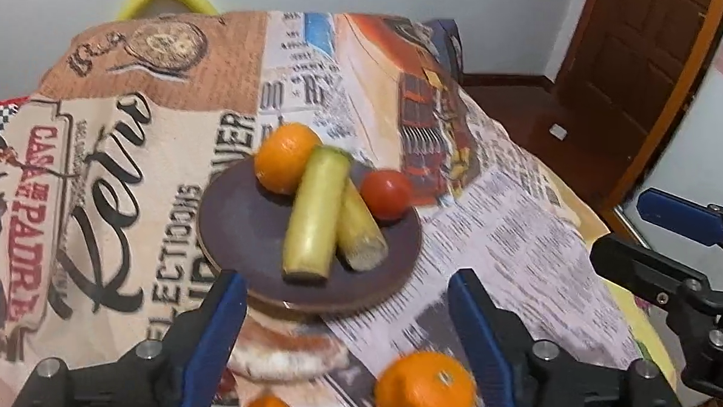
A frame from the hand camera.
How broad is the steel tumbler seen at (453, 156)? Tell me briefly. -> This photo doesn't show any steel tumbler.
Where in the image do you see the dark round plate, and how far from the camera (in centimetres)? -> (239, 213), 31.6 centimeters
